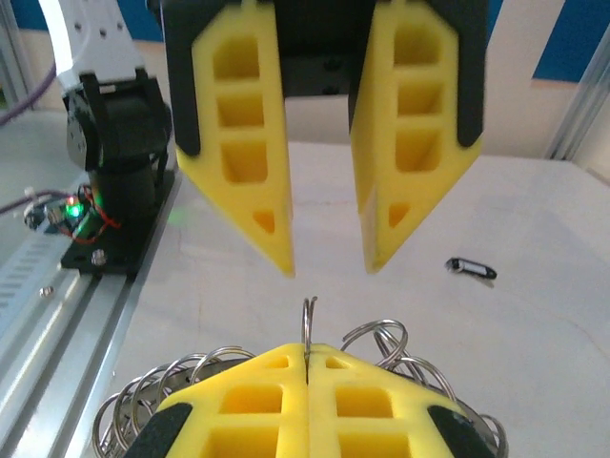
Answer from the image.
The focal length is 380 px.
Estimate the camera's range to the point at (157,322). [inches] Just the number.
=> 12.1
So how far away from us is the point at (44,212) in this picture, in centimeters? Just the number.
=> 36.5
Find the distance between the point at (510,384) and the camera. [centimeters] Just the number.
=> 29.5
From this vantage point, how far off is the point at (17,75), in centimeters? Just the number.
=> 64.2
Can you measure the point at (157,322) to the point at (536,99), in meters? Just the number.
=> 0.769
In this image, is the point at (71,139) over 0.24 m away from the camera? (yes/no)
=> Yes
